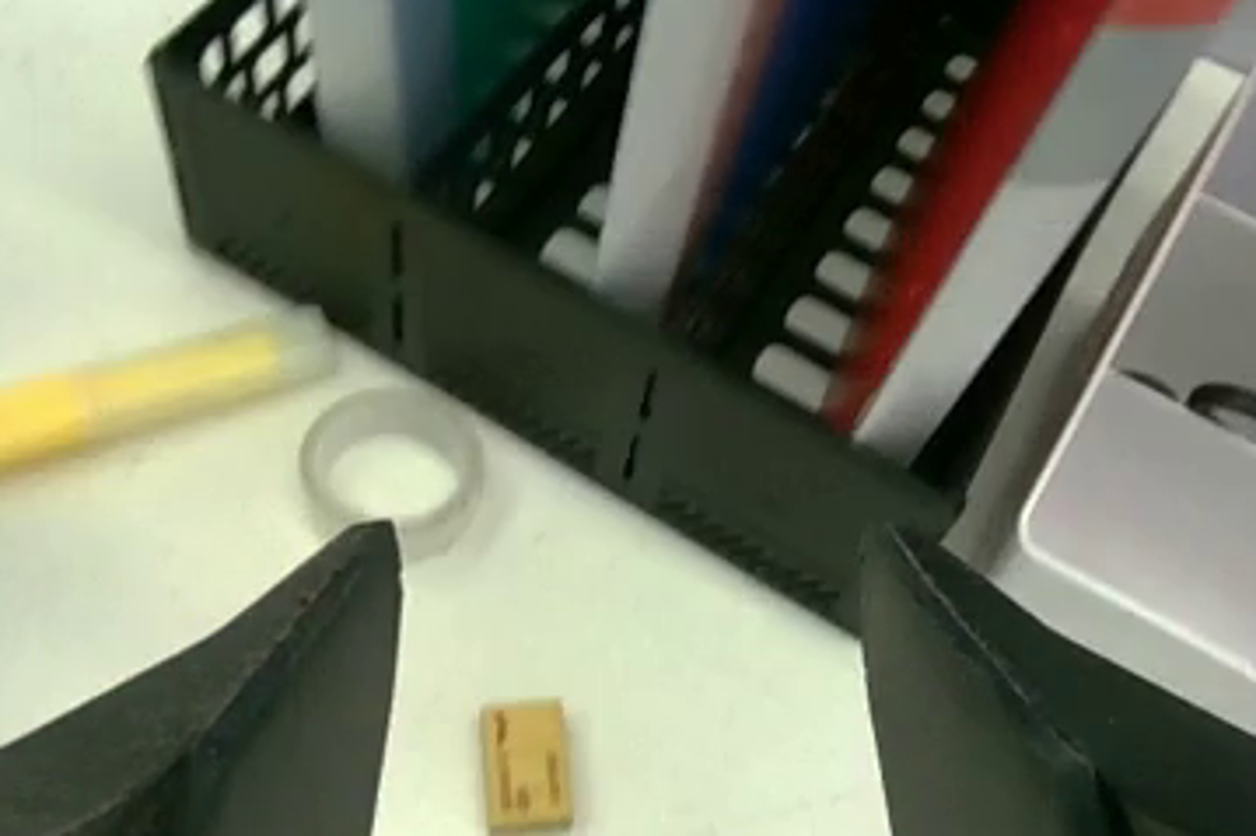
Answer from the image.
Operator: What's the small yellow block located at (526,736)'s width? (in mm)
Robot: 22 millimetres
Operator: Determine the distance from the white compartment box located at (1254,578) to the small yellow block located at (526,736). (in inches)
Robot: 7.7 inches
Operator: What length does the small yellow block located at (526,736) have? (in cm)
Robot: 3.2 centimetres
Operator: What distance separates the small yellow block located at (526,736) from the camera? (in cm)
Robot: 36.5 centimetres
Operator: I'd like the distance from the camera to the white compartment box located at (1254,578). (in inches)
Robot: 14.1 inches
